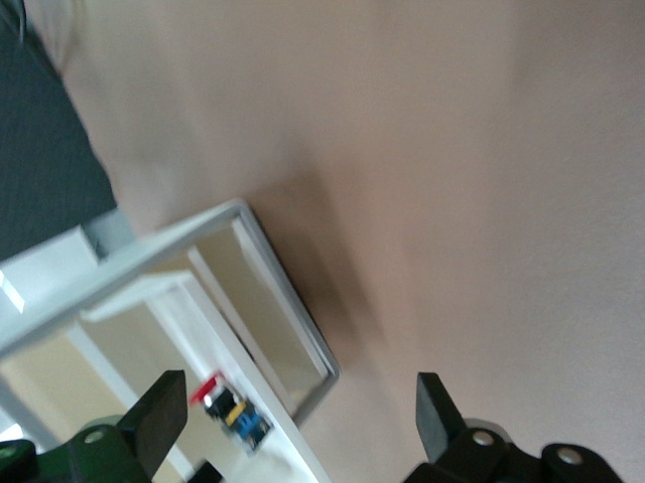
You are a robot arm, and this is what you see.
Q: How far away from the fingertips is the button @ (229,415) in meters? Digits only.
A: 0.235
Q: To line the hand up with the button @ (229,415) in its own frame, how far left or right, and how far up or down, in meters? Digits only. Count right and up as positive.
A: [-0.080, -0.113]
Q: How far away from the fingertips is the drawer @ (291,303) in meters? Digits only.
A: 0.341
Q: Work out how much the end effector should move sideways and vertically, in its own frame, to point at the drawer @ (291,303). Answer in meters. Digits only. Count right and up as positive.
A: [-0.034, -0.042]
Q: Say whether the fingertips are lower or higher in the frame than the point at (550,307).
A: lower
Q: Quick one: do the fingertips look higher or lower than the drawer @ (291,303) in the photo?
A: lower
